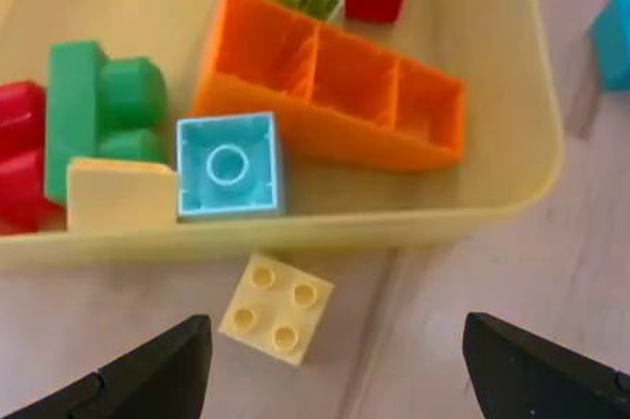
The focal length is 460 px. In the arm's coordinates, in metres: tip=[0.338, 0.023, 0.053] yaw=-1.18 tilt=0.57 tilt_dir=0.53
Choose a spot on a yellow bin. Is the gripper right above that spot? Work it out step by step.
Yellow bin: pixel (473, 35)
Going straight down, the gripper lands at: (341, 339)
Gap right in the image ≈ 0.060 m
Gap up in the image ≈ 0.128 m
Image right, in the arm's axes = (cos(yaw), sin(yaw)) = (cos(-1.18), sin(-1.18)) = (0.381, -0.925)
Image up, in the arm's axes = (-sin(yaw), cos(yaw)) = (0.925, 0.381)
Move = gap right * image right + gap up * image up = 0.060 * (0.381, -0.925) + 0.128 * (0.925, 0.381) = (0.141, -0.007) m
New position = tip + move = (0.338, 0.023) + (0.141, -0.007) = (0.479, 0.016) m
Distance to move = sqrt(0.141^2 + (-0.007)^2) = 0.141 m
Lined up (within 0.02 m)? 0.141 >= 0.02, so no
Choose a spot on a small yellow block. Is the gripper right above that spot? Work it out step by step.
Small yellow block: pixel (277, 306)
Going straight down, the gripper lands at: (341, 339)
Gap right in the image ≈ -0.021 m
Gap up in the image ≈ 0.011 m
Image right, in the arm's axes = (cos(yaw), sin(yaw)) = (cos(-1.18), sin(-1.18)) = (0.381, -0.925)
Image up, in the arm's axes = (-sin(yaw), cos(yaw)) = (0.925, 0.381)
Move = gap right * image right + gap up * image up = -0.021 * (0.381, -0.925) + 0.011 * (0.925, 0.381) = (0.002, 0.024) m
New position = tip + move = (0.338, 0.023) + (0.002, 0.024) = (0.340, 0.047) m
Distance to move = sqrt(0.002^2 + 0.024^2) = 0.024 m
Lined up (within 0.02 m)? 0.024 >= 0.02, so no
